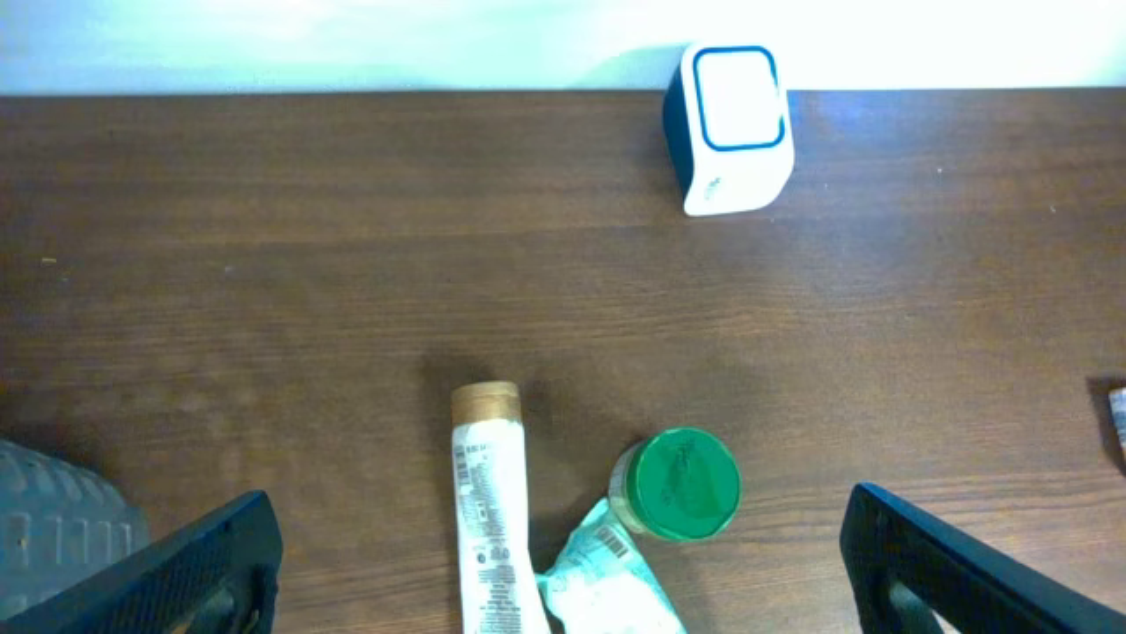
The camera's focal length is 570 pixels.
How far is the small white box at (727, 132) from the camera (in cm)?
46.4
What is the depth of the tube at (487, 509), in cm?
37.7
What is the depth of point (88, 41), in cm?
43.3
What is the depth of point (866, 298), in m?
0.50
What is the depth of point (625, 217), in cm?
49.9
